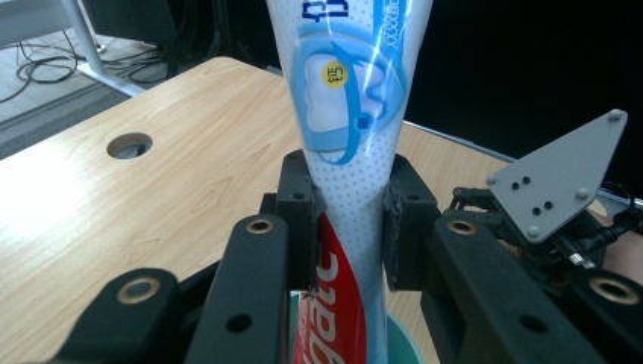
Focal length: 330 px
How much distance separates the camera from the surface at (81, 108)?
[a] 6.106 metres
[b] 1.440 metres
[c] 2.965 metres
b
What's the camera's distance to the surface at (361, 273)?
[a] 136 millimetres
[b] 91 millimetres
b
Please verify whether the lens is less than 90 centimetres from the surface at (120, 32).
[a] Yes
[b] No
b
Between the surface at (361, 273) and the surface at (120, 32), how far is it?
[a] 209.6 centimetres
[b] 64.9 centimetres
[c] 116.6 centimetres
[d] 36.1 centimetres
a
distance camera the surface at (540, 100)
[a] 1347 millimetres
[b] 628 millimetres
b
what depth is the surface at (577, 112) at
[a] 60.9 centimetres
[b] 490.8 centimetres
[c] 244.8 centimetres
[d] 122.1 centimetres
a
